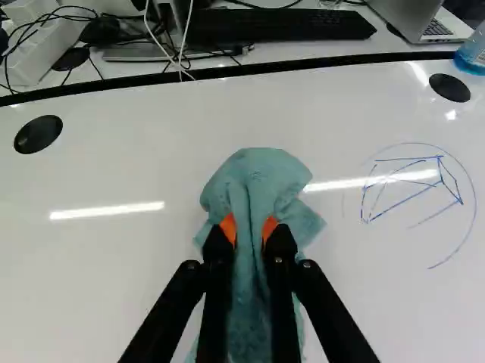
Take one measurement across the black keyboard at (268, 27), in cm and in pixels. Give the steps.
True span ~ 43.0 cm
Opposite edges: (189, 27), (373, 27)
Span in pixels = 373 - 189 = 184 px
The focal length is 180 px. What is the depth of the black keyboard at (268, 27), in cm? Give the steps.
Depth = focal length * true span / span in pixels = 180 * 43.0 / 184 = 42.1 cm
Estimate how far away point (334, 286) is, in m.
0.224
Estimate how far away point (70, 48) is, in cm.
41.7
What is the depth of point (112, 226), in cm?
25.2
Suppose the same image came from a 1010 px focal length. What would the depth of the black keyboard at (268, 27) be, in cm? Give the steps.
Depth = focal length * true span / span in pixels = 1010 * 43.0 / 184 = 236.0 cm
